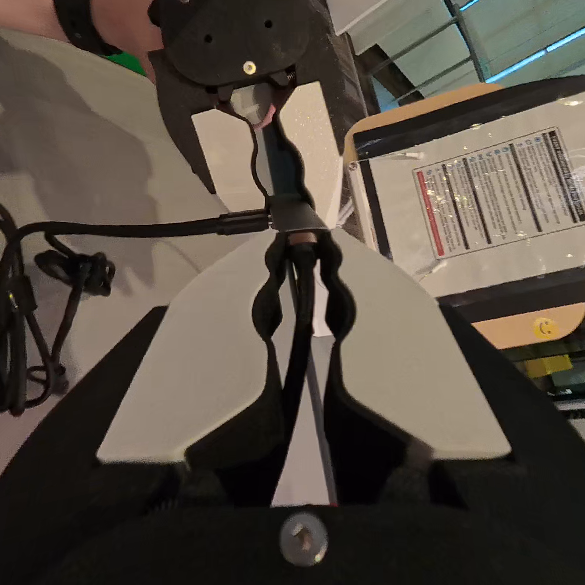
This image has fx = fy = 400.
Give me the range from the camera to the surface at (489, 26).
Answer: It's roughly 399.1 cm from the lens.
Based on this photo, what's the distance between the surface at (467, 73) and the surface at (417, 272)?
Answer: roughly 516.1 cm
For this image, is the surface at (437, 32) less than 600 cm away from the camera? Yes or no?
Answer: Yes.
